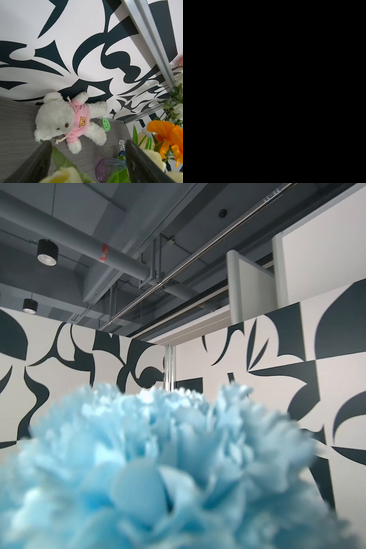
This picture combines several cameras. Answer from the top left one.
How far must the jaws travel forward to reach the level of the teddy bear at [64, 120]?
Moving straight along its axis, the tool tip reaches the level of the teddy bear at [64, 120] after 17.4 cm.
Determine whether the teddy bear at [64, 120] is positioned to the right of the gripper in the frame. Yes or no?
No.
